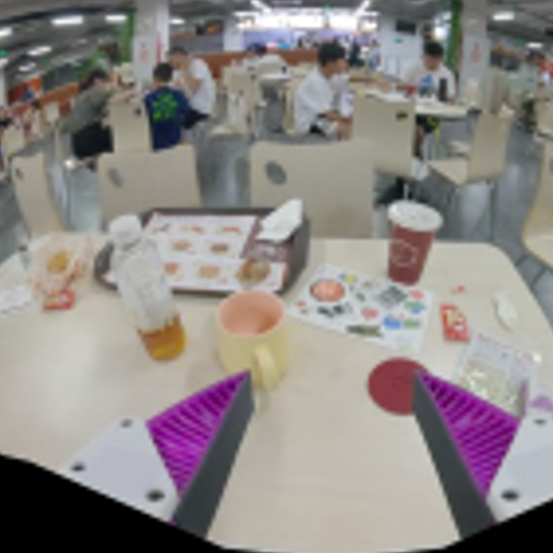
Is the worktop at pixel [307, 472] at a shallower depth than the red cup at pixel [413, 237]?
Yes

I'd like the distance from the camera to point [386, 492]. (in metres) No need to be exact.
0.30

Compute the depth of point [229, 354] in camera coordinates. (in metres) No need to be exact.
0.41

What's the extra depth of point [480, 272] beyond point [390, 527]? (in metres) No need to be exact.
0.31

